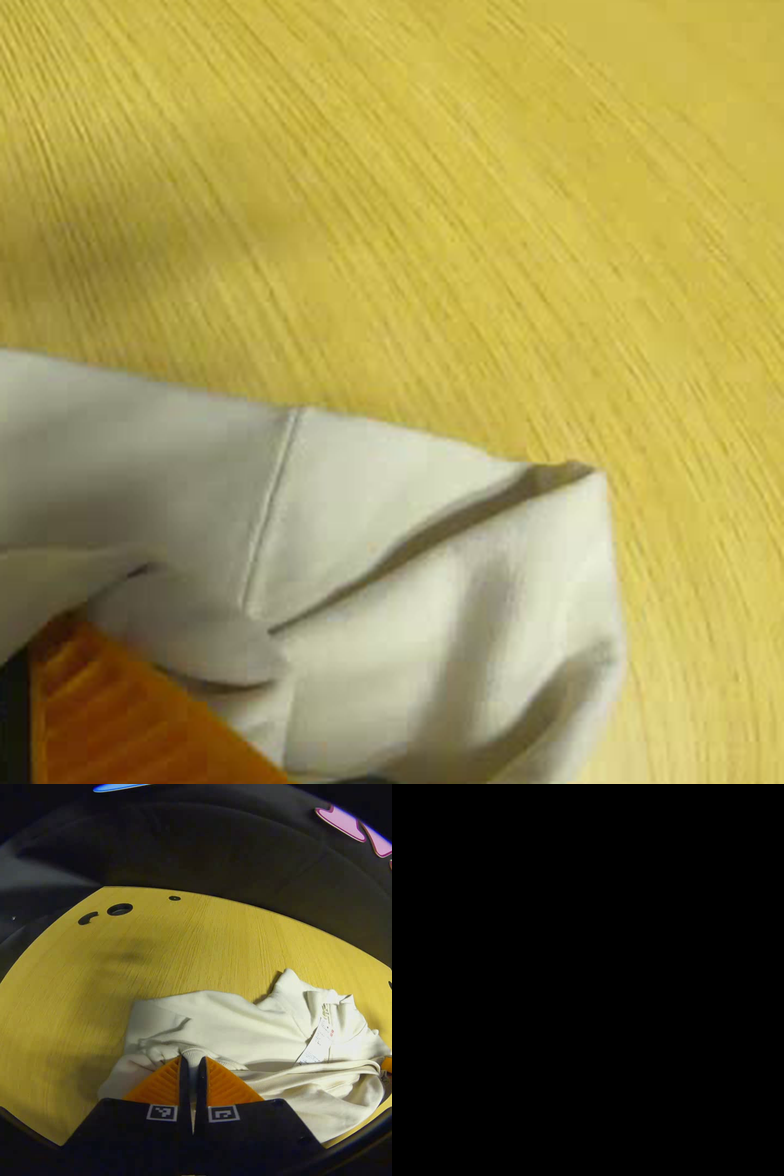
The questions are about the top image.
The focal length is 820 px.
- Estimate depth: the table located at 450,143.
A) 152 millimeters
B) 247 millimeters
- B
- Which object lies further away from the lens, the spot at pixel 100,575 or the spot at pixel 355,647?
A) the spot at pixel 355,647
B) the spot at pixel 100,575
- A
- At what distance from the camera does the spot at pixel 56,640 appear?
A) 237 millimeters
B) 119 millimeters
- B
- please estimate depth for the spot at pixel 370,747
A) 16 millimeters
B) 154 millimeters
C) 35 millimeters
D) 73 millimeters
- B
